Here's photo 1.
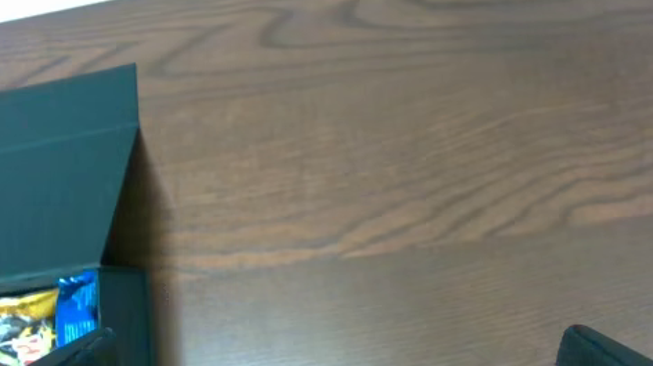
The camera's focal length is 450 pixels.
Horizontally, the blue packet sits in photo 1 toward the left.
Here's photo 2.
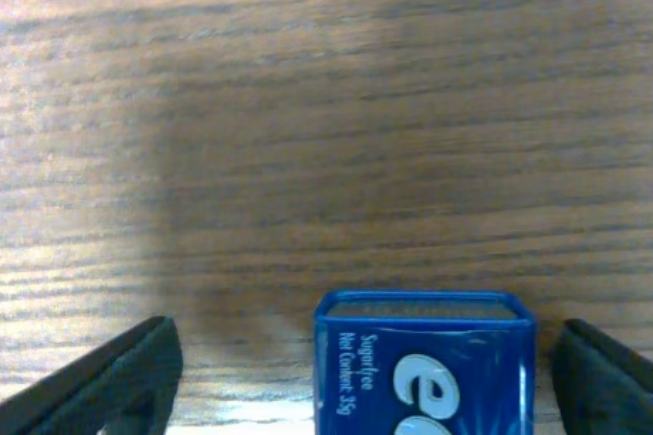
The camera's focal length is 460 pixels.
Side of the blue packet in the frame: right.
